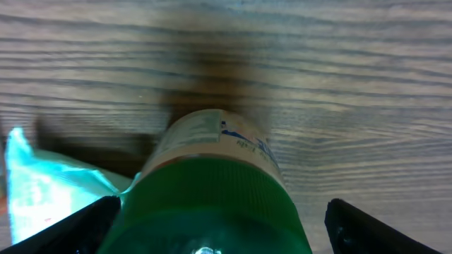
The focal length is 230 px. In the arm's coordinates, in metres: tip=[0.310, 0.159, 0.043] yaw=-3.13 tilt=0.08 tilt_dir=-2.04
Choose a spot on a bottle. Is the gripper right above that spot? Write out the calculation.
Bottle: pixel (211, 144)
Where the gripper would land: (221, 153)
Offset right in the image ≈ -0.005 m
Offset up in the image ≈ 0.032 m
Image right, in the arm's axes = (cos(yaw), sin(yaw)) = (cos(-3.13), sin(-3.13)) = (-1.000, -0.012)
Image up, in the arm's axes = (-sin(yaw), cos(yaw)) = (0.012, -1.000)
Move = offset right × image right + offset up × image up = -0.005 × (-1.000, -0.012) + 0.032 × (0.012, -1.000) = (0.005, -0.032) m
Target = tip + move = (0.310, 0.159) + (0.005, -0.032) = (0.315, 0.127) m
Distance to move = √(0.005² + (-0.032)²) = 0.032 m
Lined up (within 0.02 m)? 0.032 ≥ 0.02, so no
